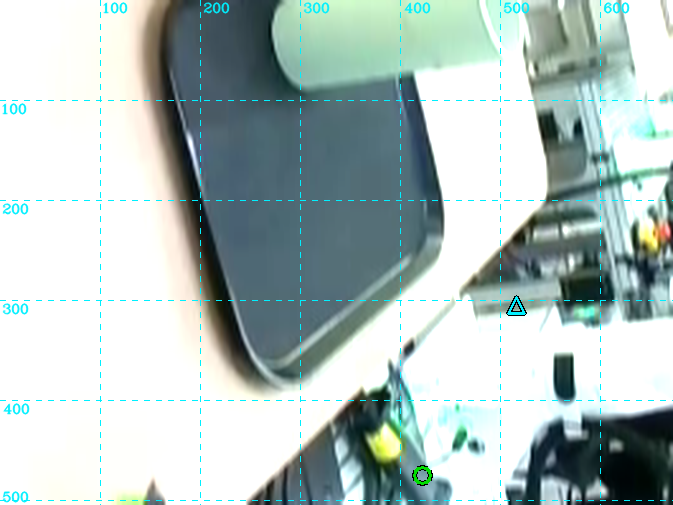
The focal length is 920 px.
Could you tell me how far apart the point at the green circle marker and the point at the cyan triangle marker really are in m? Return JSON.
{"estimate_m": 1.815}
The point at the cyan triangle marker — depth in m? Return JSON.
{"estimate_m": 2.733}
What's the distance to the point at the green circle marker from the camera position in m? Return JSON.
{"estimate_m": 0.977}
